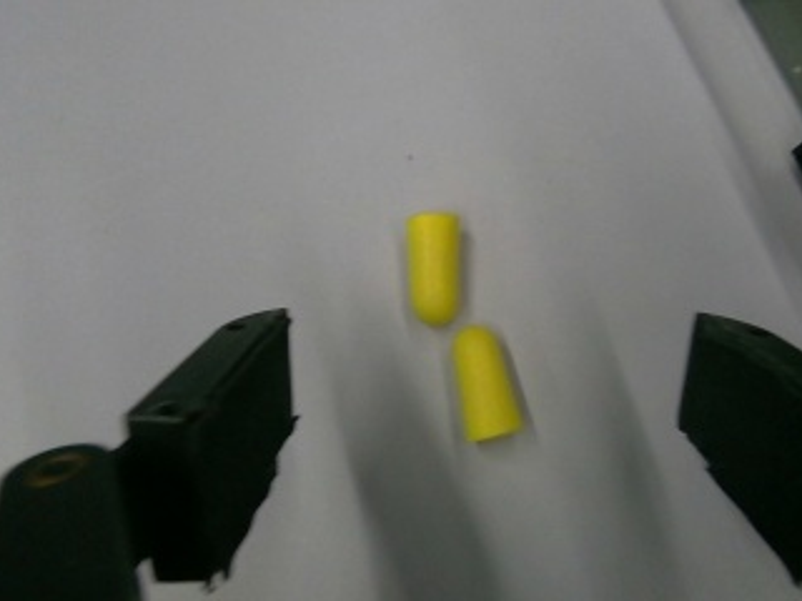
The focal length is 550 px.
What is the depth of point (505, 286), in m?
0.129
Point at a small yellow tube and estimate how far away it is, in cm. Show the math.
Location: (487, 391)
Endpoints: (469, 327), (496, 436)
Apparent size = √((496 − 469)² + (436 − 327)²) = 112 px
Actual size ≈ 2.4 cm
Distance from the camera = focal length × actual size ÷ apparent size = 550 × 2.4 ÷ 112 = 11.8 cm
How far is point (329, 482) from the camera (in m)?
0.121
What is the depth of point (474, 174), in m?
0.136
